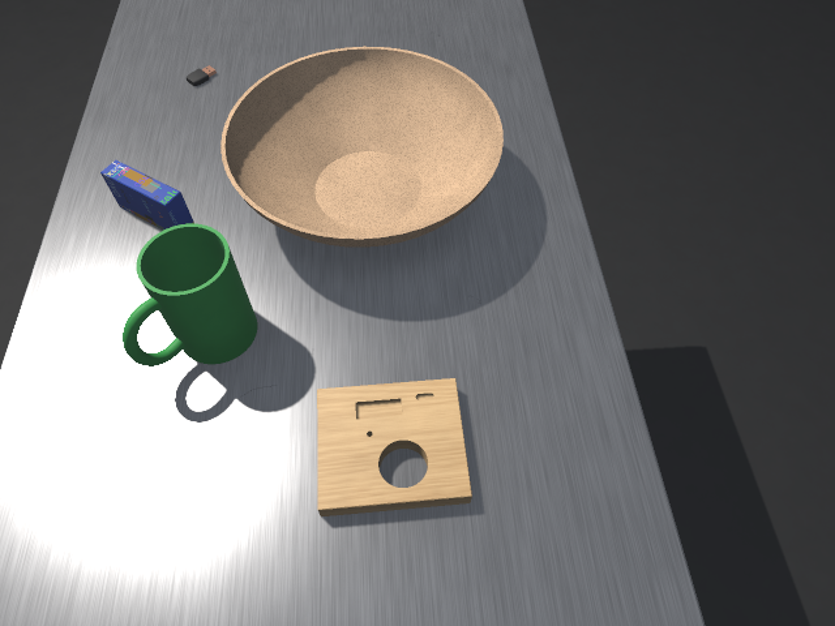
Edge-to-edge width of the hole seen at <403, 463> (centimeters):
3.6
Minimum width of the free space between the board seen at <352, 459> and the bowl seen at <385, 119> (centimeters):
11.1
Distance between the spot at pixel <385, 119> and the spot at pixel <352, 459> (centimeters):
36.2
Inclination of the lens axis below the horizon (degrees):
57
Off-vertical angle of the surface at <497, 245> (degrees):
90
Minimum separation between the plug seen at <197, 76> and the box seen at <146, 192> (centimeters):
16.7
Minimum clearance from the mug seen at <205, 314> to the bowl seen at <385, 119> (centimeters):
4.5
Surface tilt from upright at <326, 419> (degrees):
90
